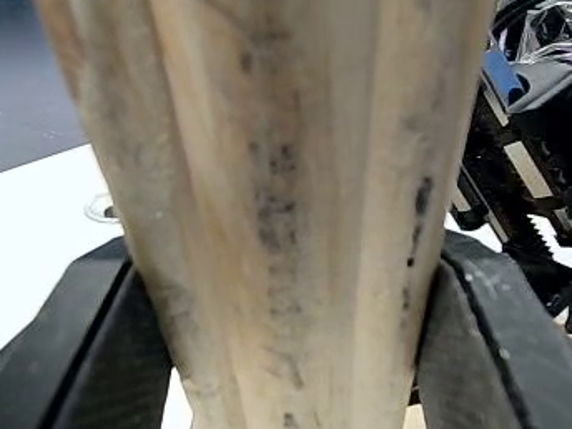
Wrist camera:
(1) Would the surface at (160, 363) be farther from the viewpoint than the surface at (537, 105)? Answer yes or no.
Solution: No
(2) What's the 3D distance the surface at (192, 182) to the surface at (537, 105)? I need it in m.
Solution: ~0.125m
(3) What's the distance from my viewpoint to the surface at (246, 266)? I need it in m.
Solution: I'd say 0.065m.
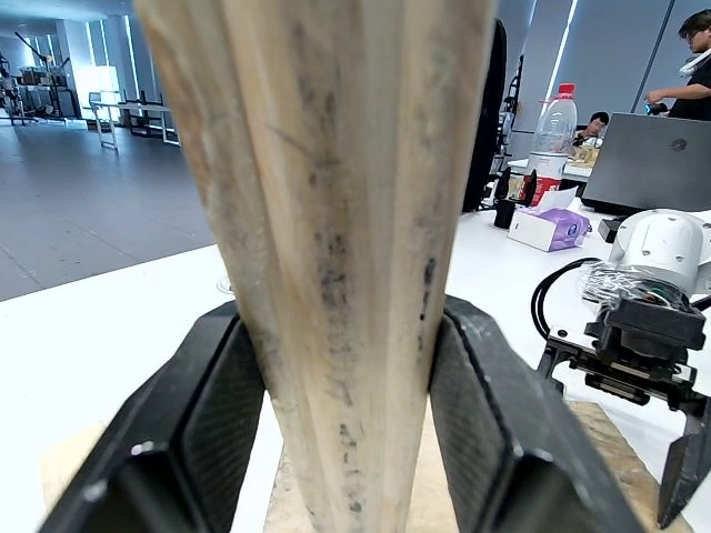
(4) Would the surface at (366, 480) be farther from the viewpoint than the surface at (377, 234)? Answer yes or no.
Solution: Yes
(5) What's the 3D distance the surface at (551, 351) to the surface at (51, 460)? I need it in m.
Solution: ~0.325m
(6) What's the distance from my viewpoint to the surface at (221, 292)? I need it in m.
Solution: I'd say 0.374m.
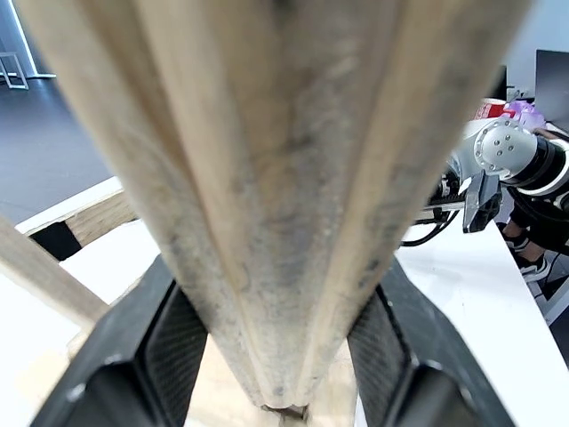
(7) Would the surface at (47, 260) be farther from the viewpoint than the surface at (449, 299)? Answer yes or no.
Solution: No
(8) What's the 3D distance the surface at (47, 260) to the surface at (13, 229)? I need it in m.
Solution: ~0.024m
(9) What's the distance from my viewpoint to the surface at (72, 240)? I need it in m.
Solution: I'd say 0.177m.
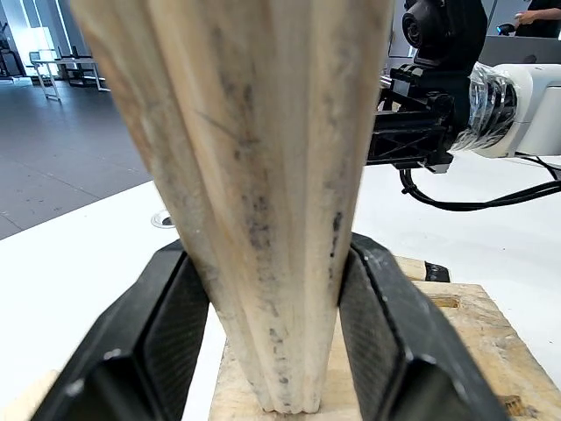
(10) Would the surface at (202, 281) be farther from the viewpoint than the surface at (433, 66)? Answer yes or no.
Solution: No
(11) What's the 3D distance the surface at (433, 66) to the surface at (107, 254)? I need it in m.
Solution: ~0.347m
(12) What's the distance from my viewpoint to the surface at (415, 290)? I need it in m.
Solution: I'd say 0.059m.
